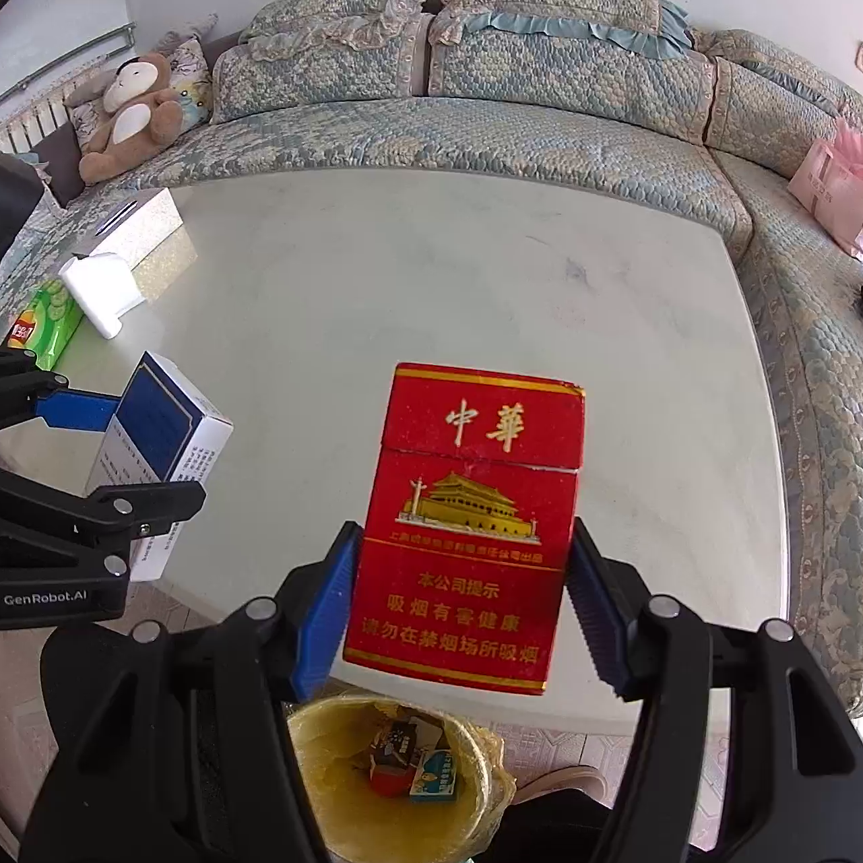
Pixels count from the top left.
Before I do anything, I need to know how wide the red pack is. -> 5.4 cm.
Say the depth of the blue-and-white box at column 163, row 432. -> 13.4 cm.
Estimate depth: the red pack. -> 10.9 cm.
